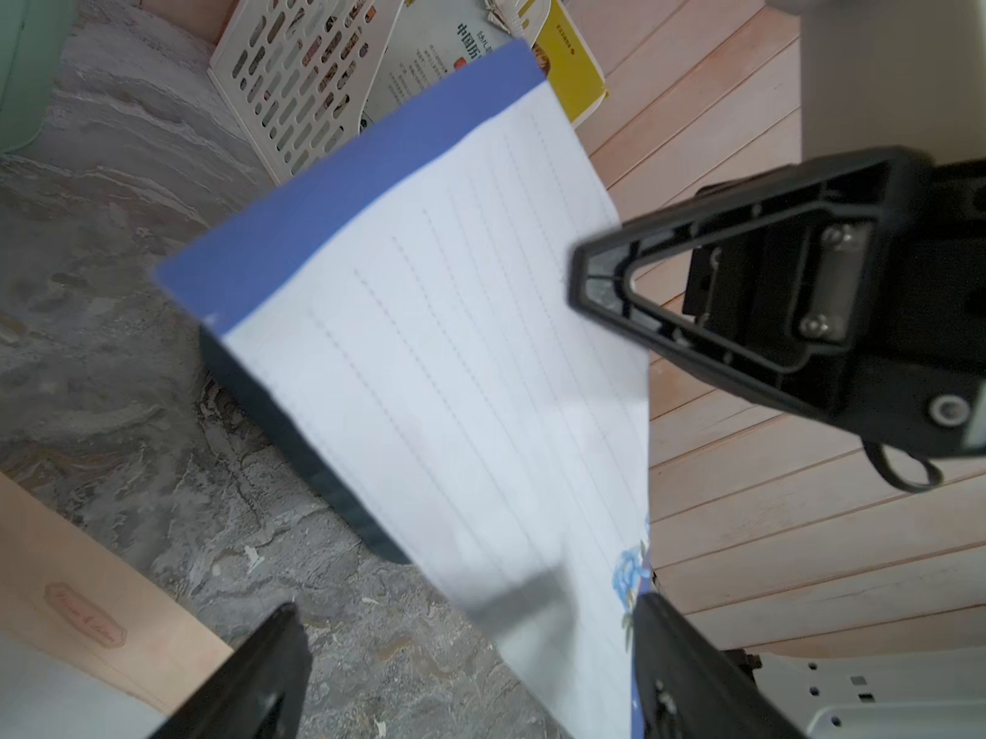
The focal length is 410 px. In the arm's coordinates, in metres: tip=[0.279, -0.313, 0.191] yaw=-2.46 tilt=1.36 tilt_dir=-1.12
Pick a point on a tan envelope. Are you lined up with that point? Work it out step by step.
Tan envelope: pixel (49, 576)
Going straight down, the gripper lands at: (471, 612)
Error right in the picture ≈ -0.070 m
Error up in the picture ≈ 0.028 m
Picture right, in the arm's axes = (cos(yaw), sin(yaw)) = (cos(-2.46), sin(-2.46)) = (-0.777, -0.630)
Picture up, in the arm's axes = (-sin(yaw), cos(yaw)) = (0.630, -0.777)
Move = error right × picture right + error up × picture up = -0.070 × (-0.777, -0.630) + 0.028 × (0.630, -0.777) = (0.072, 0.022) m
New position = tip + move = (0.279, -0.313) + (0.072, 0.022) = (0.351, -0.291) m
Length of the move = √(0.072² + 0.022²) = 0.075 m
Lined up (within 0.02 m)? 0.075 ≥ 0.02, so no
